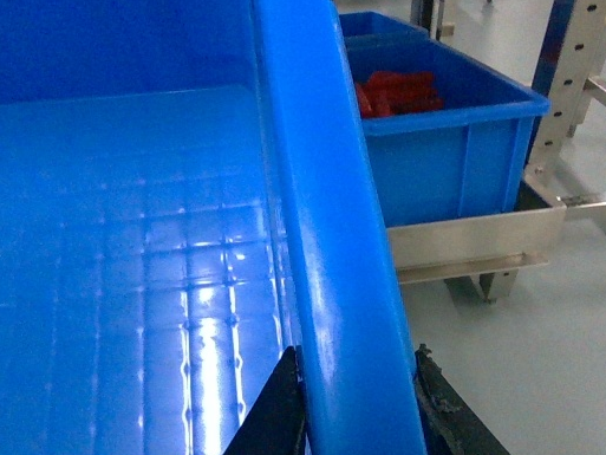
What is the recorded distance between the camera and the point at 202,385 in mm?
217

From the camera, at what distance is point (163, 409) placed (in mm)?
213

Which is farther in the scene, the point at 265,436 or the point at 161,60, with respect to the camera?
the point at 161,60

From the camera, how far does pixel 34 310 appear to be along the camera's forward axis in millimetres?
236

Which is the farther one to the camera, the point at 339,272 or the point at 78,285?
the point at 78,285

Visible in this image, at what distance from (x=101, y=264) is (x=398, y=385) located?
213mm

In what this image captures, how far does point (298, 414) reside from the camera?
2.83 inches

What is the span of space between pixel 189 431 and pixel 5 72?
22.6cm

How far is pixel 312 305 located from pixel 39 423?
19.3 cm

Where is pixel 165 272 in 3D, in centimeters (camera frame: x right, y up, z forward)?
(-7.1, -2.3, 24.7)

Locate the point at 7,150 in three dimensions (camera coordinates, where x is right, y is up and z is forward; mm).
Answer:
(-169, 44, 276)

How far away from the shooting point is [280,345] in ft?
0.740

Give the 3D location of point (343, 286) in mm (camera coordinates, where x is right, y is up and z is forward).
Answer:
(7, -10, 80)

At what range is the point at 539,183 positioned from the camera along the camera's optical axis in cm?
71.7

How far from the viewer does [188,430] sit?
208 millimetres

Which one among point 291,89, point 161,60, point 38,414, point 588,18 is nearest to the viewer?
point 291,89

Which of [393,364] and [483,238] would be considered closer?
[393,364]

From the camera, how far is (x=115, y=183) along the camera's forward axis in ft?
0.882

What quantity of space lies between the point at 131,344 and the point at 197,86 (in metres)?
0.158

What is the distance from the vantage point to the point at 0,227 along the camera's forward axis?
0.256 metres

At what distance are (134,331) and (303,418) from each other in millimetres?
178

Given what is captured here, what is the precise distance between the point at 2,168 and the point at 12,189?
0.052ft

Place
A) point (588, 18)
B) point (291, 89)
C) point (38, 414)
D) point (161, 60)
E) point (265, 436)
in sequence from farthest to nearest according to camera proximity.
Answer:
point (588, 18), point (161, 60), point (38, 414), point (291, 89), point (265, 436)
